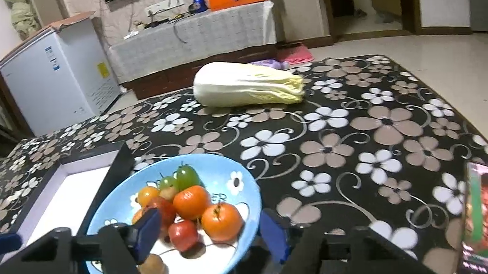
(1) Towing the white freezer at (64, 74) and the napa cabbage at (249, 84) away from the lens together, is the napa cabbage at (249, 84) the trailing one?
A. no
B. yes
Solution: B. yes
(2) If the camera were centred on the white freezer at (64, 74) and should pan to centre the napa cabbage at (249, 84), which pan direction would be an error, left or right?
A. right
B. left
Solution: B. left
(3) Suppose a light puff of air blows the brown kiwi at (153, 267) slightly toward the camera's left. Do the brown kiwi at (153, 267) and the white freezer at (64, 74) end up closer together or further apart?
A. closer together
B. further apart
Solution: A. closer together
(4) If someone at the camera is told to take the rightmost of the two, which do they pick, the brown kiwi at (153, 267) or the napa cabbage at (249, 84)?
A. the napa cabbage
B. the brown kiwi
Solution: A. the napa cabbage
